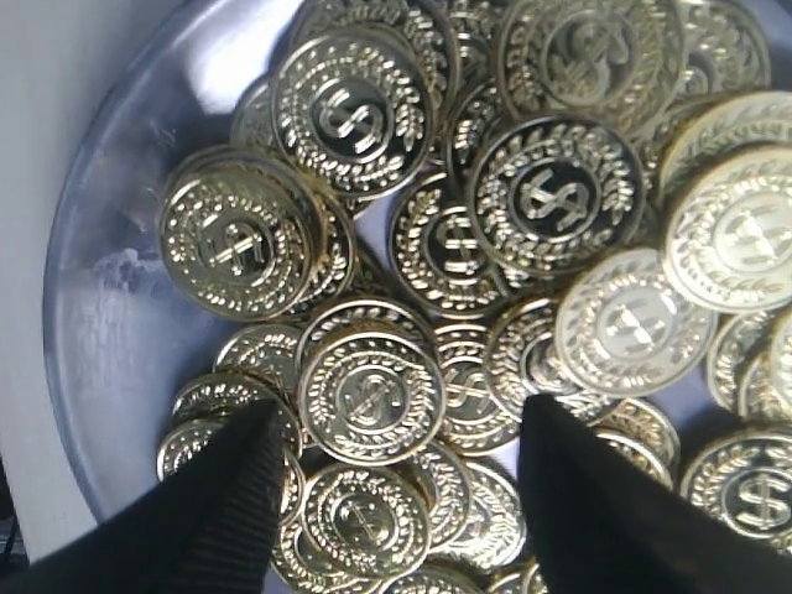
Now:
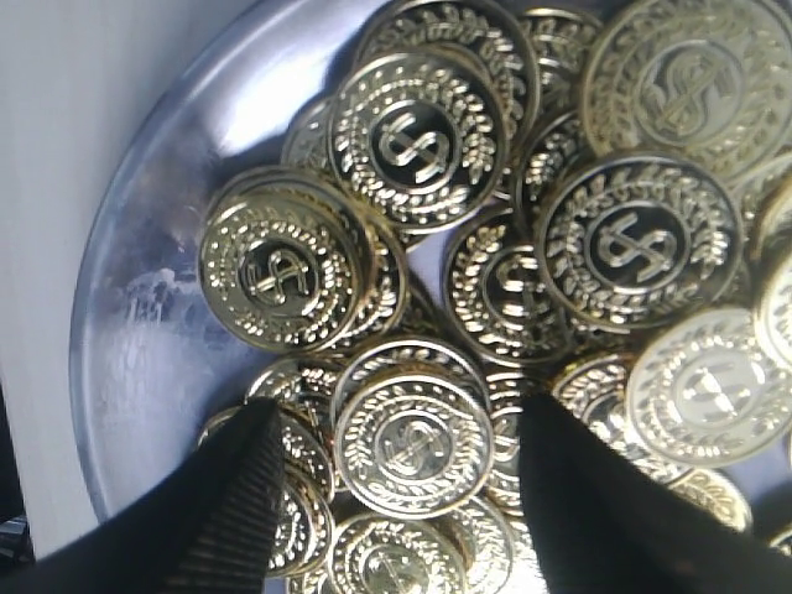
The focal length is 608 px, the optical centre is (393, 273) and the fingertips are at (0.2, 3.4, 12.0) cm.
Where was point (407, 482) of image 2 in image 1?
[368, 431]
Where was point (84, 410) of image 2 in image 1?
[61, 386]
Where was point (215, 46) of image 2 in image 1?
[160, 35]
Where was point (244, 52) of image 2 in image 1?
[187, 40]
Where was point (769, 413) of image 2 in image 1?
[683, 343]
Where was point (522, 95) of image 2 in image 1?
[445, 68]
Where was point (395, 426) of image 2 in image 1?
[353, 380]
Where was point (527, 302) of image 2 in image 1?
[465, 258]
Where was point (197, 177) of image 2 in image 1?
[152, 160]
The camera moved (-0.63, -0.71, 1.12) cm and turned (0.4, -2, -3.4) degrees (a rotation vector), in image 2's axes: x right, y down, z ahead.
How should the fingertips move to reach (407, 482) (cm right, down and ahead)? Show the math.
In image 1: (368, 431)
Lens distortion: small
Without the rotation = (368, 431) rotated by (-0.4, 2, 3.4) degrees = (380, 434)
Parallax in y = 434 - 482 = -48 px
Pixels from centre = 434 - 273 = 161 px
Depth = (focal length · move down - pixels from centre · move ahead) / parallax = (608 · (-0.71) - 161 · 1.12) / (-48) = (-431.68 - 180.32) / (-48) = -612 / (-48) = 12.8 cm
Right of the camera = (x - centre x) · depth / focal length = (407 - 393) · 12.8 / 608 = 0.3 cm
Down from the camera = (y - centre y) · depth / focal length = (482 - 273) · 12.8 / 608 = 4.4 cm
Offset = (right, down, depth) - fingertips = (0.3, 4.4, 12.8) - (0.2, 3.4, 12.0) = (0.1, 1.0, 0.8) cm
Between the fingers? maybe
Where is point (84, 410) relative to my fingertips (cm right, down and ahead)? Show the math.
In image 1: (61, 386)
Lens distortion: small
Without the rotation = (61, 386) rotated by (-0.4, 2, 3.4) degrees = (82, 369)
Parallax in y = 369 - 410 = -41 px
Pixels from centre = 369 - 273 = 96 px
Depth = (focal length · move down - pixels from centre · move ahead) / parallax = (608 · (-0.71) - 96 · 1.12) / (-41) = (-431.68 - 107.52) / (-41) = -539.2 / (-41) = 13.2 cm
Right of the camera = (x - centre x) · depth / focal length = (84 - 393) · 13.2 / 608 = -6.7 cm
Down from the camera = (y - centre y) · depth / focal length = (410 - 273) · 13.2 / 608 = 3.0 cm
Offset = (right, down, depth) - fingertips = (-6.7, 3.0, 13.2) - (0.2, 3.4, 12.0) = (-6.9, -0.4, 1.2) cm
Between the fingers? no
